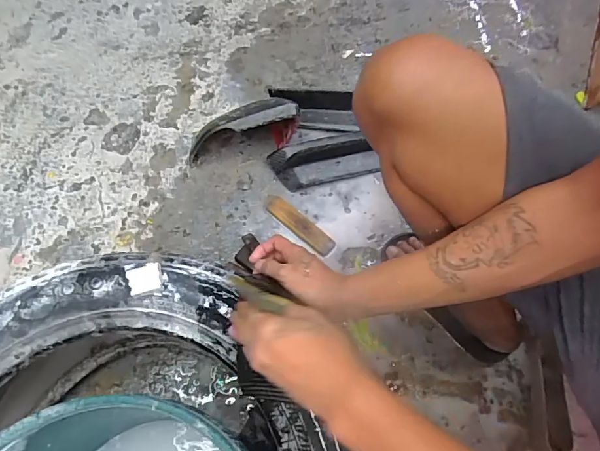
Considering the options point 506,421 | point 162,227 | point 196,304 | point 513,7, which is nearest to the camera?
point 196,304

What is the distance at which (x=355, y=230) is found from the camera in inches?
30.76

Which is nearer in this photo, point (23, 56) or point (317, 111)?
point (317, 111)

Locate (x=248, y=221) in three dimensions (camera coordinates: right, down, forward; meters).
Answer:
(-0.101, -0.007, 0.795)

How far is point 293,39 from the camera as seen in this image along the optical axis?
3.329ft

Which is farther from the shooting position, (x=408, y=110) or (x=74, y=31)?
(x=74, y=31)

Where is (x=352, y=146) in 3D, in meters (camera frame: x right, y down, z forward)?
(0.103, -0.154, 0.788)

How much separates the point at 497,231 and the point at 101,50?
1056 mm

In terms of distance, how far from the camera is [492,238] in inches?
14.33

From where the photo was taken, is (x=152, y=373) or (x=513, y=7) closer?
(x=152, y=373)

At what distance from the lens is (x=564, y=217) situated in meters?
0.334

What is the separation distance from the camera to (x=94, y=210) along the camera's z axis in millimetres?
816

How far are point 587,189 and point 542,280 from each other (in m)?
0.086

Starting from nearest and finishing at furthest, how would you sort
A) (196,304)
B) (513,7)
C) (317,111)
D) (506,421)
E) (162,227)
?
(196,304) → (506,421) → (162,227) → (317,111) → (513,7)

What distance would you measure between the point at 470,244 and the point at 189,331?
0.335 meters

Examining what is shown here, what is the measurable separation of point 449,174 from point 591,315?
0.204 meters

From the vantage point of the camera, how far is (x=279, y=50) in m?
0.998

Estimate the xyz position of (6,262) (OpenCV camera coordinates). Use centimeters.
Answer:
(-56.6, 7.1, 77.7)

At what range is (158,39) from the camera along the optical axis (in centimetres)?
104.8

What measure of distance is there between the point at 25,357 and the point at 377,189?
0.635 metres

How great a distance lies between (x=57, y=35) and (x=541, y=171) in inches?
47.56

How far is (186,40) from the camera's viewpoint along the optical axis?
1028mm

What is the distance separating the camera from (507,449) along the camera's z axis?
0.610 metres
